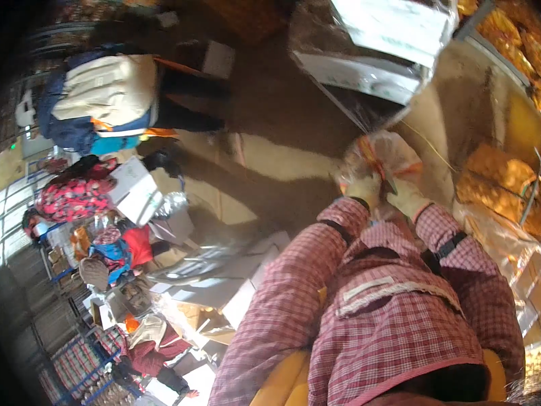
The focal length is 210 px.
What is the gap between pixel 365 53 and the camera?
0.443 meters

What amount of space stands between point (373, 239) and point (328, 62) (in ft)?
1.934

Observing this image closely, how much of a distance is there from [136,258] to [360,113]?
1943 millimetres

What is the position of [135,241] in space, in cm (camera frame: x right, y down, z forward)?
(-122.4, 32.7, 155.3)

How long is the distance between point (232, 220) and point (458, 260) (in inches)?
56.15

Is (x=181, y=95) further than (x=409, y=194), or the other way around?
(x=181, y=95)

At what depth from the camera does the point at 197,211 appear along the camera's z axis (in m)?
1.672

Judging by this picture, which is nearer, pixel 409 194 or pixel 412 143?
pixel 409 194

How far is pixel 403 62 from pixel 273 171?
96.7 centimetres

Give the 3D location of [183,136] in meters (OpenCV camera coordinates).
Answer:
(-0.718, -0.539, 1.532)

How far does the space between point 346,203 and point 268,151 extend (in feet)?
2.981

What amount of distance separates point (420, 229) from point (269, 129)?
1.029 meters

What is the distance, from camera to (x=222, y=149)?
1403 millimetres

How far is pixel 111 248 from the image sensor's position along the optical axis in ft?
3.942

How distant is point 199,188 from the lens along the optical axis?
161.7 cm

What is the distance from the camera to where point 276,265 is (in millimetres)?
313

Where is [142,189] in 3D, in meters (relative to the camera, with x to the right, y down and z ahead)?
(-0.768, -0.082, 1.064)

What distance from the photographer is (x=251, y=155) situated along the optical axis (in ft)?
4.347

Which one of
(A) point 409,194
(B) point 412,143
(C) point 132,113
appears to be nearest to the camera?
(A) point 409,194

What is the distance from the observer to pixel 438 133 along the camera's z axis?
2.490 feet

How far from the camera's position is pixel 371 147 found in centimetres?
52.5

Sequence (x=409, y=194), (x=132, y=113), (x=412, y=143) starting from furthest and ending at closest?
(x=412, y=143) → (x=132, y=113) → (x=409, y=194)
